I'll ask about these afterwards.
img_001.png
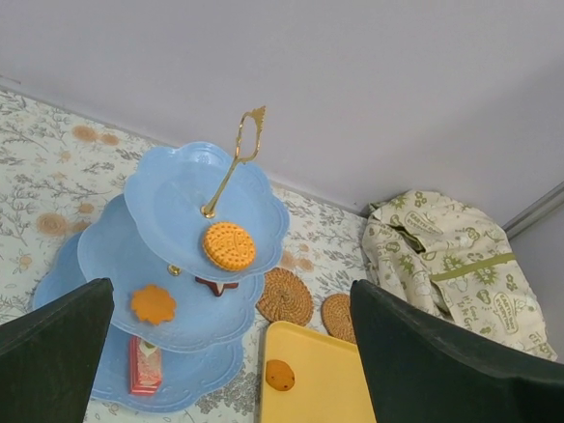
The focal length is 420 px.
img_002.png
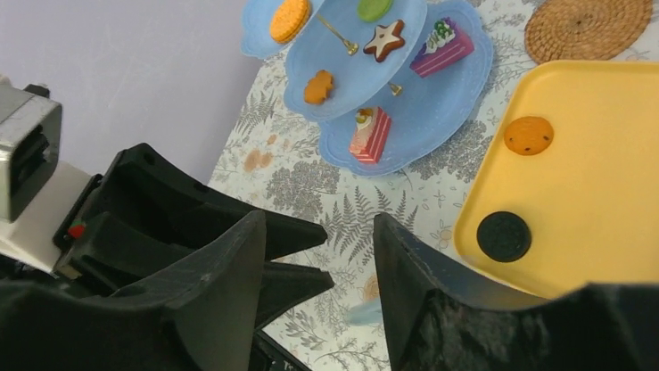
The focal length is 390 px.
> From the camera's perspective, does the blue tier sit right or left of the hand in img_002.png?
Right
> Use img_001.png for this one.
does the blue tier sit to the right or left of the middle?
Left
